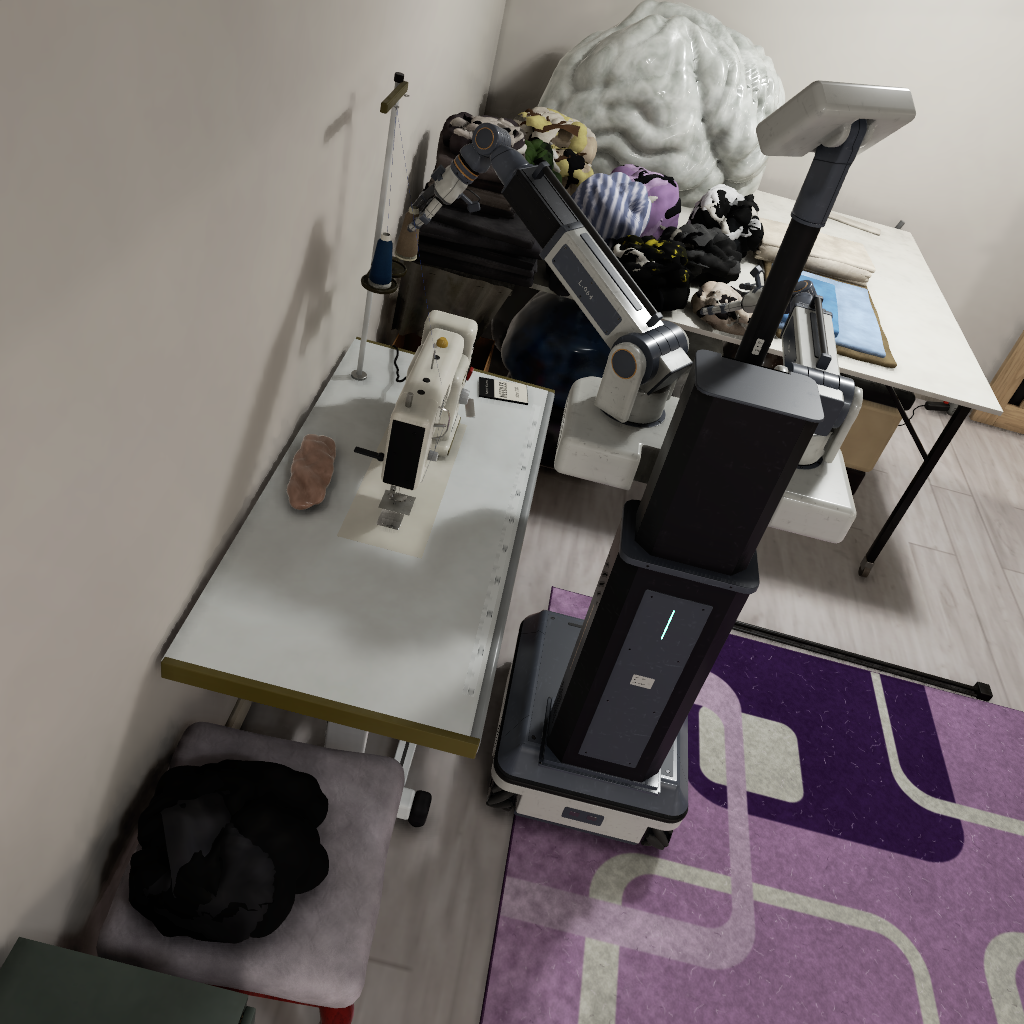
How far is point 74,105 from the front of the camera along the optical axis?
90.2cm

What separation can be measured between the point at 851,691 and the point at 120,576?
236.5cm

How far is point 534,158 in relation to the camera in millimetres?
3104

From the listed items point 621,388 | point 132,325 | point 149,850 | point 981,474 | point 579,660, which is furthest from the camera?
point 981,474

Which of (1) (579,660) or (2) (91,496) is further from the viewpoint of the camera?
(1) (579,660)

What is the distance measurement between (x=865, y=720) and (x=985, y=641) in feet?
2.495

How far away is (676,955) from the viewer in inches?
85.43

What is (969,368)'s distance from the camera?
3127 millimetres

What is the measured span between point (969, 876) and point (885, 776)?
329mm

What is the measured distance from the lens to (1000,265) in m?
4.262

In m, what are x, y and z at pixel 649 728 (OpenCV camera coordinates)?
(0.303, 0.477, 2.057)

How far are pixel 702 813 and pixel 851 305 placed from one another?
180.5 centimetres

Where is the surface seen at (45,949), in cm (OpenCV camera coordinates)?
(-63.2, 59.2, 126.3)

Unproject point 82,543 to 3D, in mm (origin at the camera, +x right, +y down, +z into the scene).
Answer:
(-545, 40, 1184)

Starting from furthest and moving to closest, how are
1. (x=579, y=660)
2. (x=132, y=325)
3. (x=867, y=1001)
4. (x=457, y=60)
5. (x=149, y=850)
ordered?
(x=457, y=60), (x=867, y=1001), (x=579, y=660), (x=149, y=850), (x=132, y=325)

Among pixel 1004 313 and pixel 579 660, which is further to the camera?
pixel 1004 313

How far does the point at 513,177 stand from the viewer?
1.887 metres

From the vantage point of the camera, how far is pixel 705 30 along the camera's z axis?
3.427 metres

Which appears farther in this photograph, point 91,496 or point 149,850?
point 149,850

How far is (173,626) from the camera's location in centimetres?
165.1

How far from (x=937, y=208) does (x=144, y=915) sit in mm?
4148

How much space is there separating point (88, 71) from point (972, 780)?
287.7 cm

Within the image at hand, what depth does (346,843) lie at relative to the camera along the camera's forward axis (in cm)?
170.7
